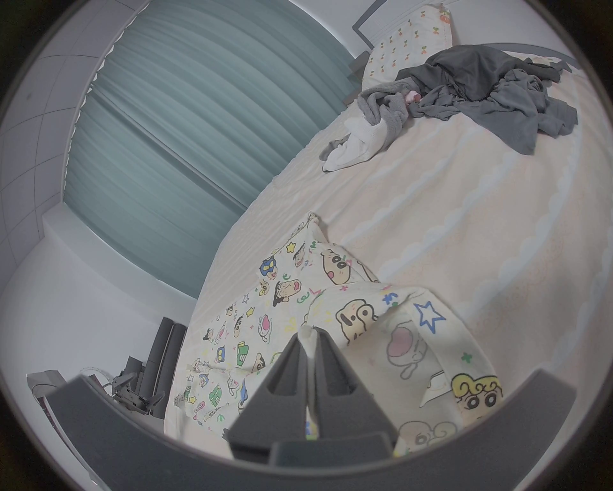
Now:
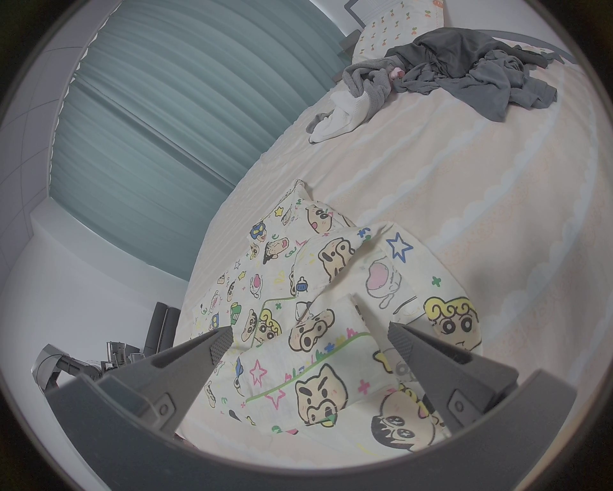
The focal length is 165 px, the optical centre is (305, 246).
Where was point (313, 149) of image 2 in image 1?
[327, 178]
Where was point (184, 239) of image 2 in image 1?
[194, 257]
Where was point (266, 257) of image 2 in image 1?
[276, 299]
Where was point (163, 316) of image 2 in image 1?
[168, 332]
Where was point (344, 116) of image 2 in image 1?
[359, 145]
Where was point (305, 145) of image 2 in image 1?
[318, 173]
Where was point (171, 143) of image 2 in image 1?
[185, 163]
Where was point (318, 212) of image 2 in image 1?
[335, 259]
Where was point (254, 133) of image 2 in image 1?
[267, 156]
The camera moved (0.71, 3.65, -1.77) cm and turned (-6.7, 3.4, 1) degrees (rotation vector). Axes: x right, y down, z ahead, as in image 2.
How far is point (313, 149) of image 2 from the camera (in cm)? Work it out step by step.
Match in image 1: (327, 178)
Lens distortion: too large to triangulate
Depth ~ 40.1 cm
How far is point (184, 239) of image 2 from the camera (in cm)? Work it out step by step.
Match in image 1: (194, 257)
Lens distortion: too large to triangulate
Depth ~ 169.9 cm
